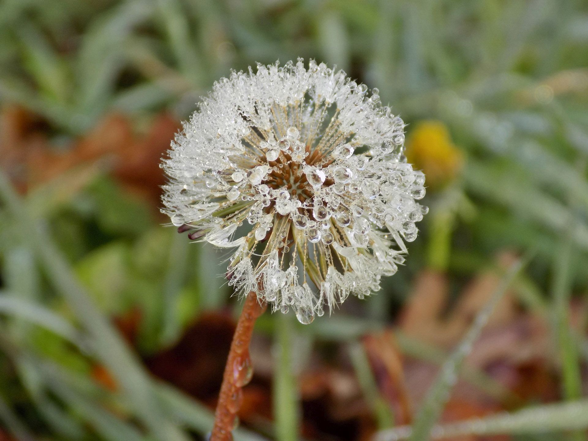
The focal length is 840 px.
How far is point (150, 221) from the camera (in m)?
0.235
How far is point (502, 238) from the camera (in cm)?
25.1
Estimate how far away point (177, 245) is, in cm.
22.0
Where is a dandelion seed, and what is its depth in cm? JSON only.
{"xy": [297, 184], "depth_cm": 12.2}
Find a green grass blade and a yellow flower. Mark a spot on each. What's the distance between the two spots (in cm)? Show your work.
Green grass blade: pixel (564, 324), depth ≈ 17.6 cm
Yellow flower: pixel (434, 152), depth ≈ 22.2 cm
Gap in the image plane ≈ 4.5 cm
Depth gap = 22.2 - 17.6 = 4.6 cm
Distance = √(gap in the image plane² + depth gap²) = √(4.5² + 4.6²) = 6.4 cm
